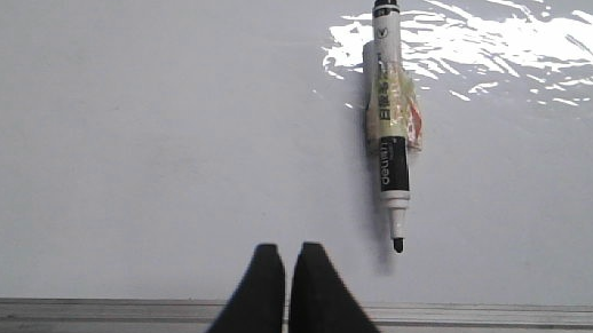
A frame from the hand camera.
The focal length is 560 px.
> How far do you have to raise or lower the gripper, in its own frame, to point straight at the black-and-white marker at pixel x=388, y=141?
36 mm down
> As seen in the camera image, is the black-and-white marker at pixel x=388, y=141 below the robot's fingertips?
no
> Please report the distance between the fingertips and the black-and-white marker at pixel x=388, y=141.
176 mm
